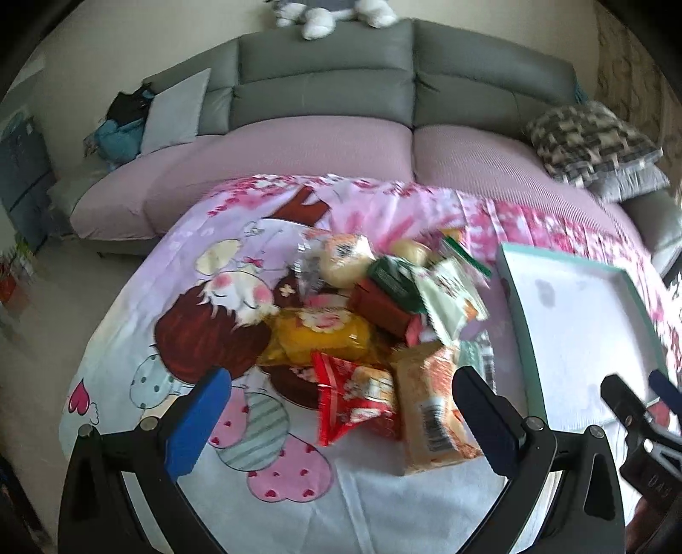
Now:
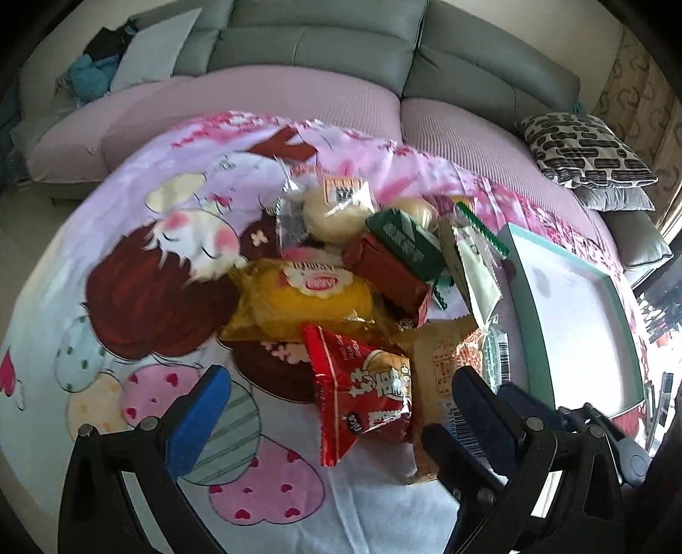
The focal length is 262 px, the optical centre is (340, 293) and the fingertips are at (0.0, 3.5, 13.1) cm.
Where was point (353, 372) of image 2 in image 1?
[345, 382]
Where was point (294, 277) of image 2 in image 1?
[307, 319]
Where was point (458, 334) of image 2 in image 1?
[428, 352]
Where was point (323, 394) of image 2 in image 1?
[323, 399]
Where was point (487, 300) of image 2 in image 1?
[452, 322]
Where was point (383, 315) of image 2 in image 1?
[378, 342]
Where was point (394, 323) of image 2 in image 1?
[389, 347]
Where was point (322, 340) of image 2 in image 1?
[323, 362]
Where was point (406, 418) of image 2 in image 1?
[386, 416]
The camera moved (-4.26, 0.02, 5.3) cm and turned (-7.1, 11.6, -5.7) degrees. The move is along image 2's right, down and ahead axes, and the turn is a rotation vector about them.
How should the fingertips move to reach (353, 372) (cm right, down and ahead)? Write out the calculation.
Same point in image 1: (345, 382)
Lens distortion: small
With the camera's turn undone = (345, 382) rotated by (7.1, -11.6, 5.7) degrees = (285, 346)
Disparity in x = 285 - 353 = -68 px
Pixels from centre = 285 - 340 = -55 px
Depth = (focal length * move right - pixels from centre * move ahead) / disparity = (262 * (-4.26) - (-55) * 5.3) / (-68) = (-1116.12 - (-291.5)) / (-68) = -824.62 / (-68) = 12.1 cm
Right of the camera = (x - centre x) * depth / focal length = (353 - 340) * 12.1 / 262 = 0.6 cm
Down from the camera = (y - centre y) * depth / focal length = (372 - 293) * 12.1 / 262 = 3.6 cm
From the fingertips = (right, down, depth) - fingertips = (0.6, 3.6, 12.1) - (0.0, 3.5, 13.1) = (0.6, 0.1, -1.0) cm
Between the fingers? yes
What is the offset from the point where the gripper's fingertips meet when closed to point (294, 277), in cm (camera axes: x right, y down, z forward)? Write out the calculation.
Same point in image 1: (307, 319)
Lens distortion: small
With the camera's turn undone = (307, 319) rotated by (7.1, -11.6, 5.7) degrees = (250, 281)
Disparity in x = 250 - 294 = -44 px
Pixels from centre = 250 - 340 = -90 px
Depth = (focal length * move right - pixels from centre * move ahead) / disparity = (262 * (-4.26) - (-90) * 5.3) / (-44) = (-1116.12 - (-477)) / (-44) = -639.12 / (-44) = 14.5 cm
Right of the camera = (x - centre x) * depth / focal length = (294 - 340) * 14.5 / 262 = -2.5 cm
Down from the camera = (y - centre y) * depth / focal length = (277 - 293) * 14.5 / 262 = -0.9 cm
From the fingertips = (right, down, depth) - fingertips = (-2.5, -0.9, 14.5) - (0.0, 3.5, 13.1) = (-2.5, -4.4, 1.4) cm
Between the fingers? no
